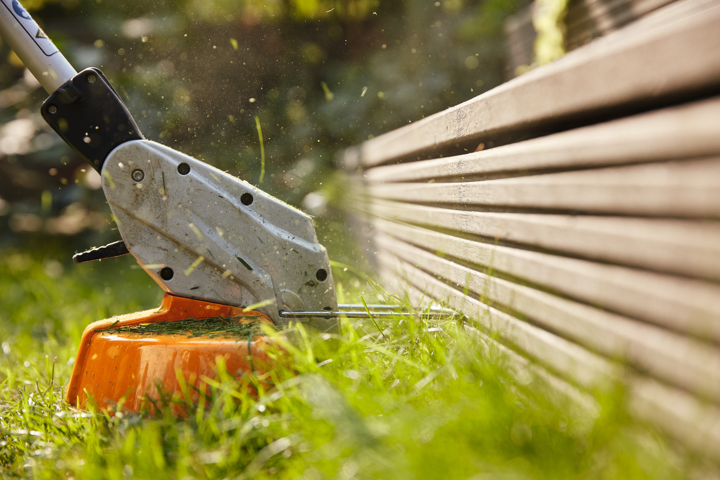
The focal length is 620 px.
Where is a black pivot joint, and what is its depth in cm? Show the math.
Pixel: (90, 117)
Edges: (62, 85), (117, 145)
Apparent size = sqrt((117 - 62)^2 + (145 - 85)^2) = 81 px
True size: about 6.0 cm
Distance = focal length * true size / apparent size = 620 * 6.0 / 81 = 45.9 cm
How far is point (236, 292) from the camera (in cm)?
47.9
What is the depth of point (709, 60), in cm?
25.0
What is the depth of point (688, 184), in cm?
26.2
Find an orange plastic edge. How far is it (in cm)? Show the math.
Pixel: (155, 355)
Edges: (71, 376), (271, 323)
Apparent size = sqrt((271 - 71)^2 + (376 - 323)^2) = 207 px
True size: about 13.6 cm
Distance = focal length * true size / apparent size = 620 * 13.6 / 207 = 40.7 cm
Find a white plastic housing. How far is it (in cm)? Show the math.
Pixel: (214, 233)
Edges: (103, 171), (335, 302)
Apparent size = sqrt((335 - 103)^2 + (302 - 171)^2) = 266 px
True size: about 20.0 cm
Distance = focal length * true size / apparent size = 620 * 20.0 / 266 = 46.6 cm
